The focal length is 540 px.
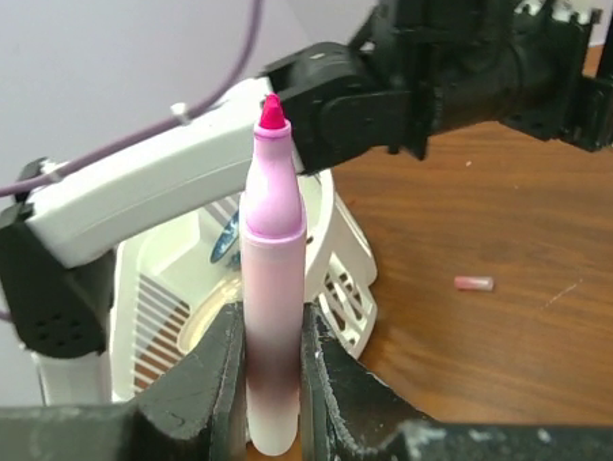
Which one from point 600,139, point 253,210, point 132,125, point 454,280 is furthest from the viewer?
point 132,125

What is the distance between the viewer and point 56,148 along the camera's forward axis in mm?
773

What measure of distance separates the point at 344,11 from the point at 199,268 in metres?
0.495

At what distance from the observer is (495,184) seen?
0.646 m

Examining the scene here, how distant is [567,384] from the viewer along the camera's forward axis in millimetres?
450

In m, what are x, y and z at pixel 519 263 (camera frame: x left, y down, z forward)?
(-0.217, 0.034, 0.555)

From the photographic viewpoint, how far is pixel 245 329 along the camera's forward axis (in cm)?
12.2

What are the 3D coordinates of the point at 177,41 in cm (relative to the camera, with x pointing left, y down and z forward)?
(21.1, -30.8, 87.2)

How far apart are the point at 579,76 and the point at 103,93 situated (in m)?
0.667

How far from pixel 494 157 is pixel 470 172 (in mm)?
32

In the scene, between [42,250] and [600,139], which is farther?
[600,139]

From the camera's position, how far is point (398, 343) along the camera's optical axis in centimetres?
57.9

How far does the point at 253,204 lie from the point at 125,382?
520mm

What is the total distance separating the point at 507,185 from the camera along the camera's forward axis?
63.4cm

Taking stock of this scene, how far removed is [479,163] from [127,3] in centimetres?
57.1

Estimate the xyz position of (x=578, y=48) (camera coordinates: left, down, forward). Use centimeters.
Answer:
(-17.6, -11.8, 35.8)

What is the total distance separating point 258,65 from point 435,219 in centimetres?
48.4

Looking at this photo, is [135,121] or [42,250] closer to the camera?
[42,250]

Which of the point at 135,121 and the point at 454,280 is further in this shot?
the point at 135,121

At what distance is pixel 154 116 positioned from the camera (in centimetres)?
86.2

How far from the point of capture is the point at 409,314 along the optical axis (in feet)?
1.949

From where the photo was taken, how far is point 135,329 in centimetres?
64.1

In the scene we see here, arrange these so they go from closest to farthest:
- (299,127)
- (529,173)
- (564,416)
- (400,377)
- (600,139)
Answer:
(299,127) → (600,139) → (564,416) → (400,377) → (529,173)
